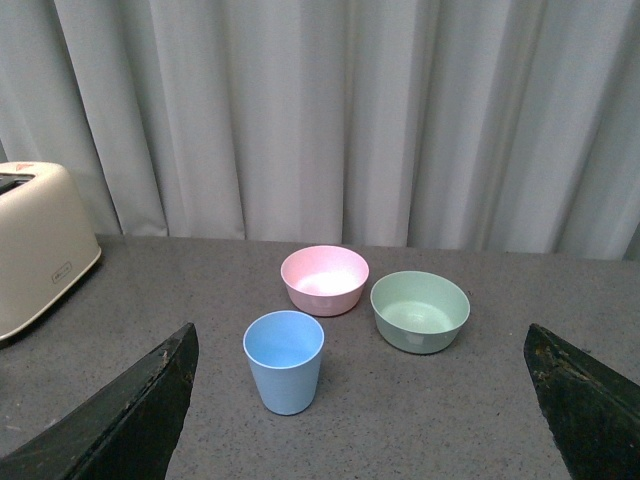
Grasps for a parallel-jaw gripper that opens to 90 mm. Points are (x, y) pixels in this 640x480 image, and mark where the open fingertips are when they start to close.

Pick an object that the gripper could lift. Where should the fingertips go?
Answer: [[437, 359], [444, 328]]

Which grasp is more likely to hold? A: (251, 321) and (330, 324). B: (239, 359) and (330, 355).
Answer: B

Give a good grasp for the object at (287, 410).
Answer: [[239, 362], [330, 353]]

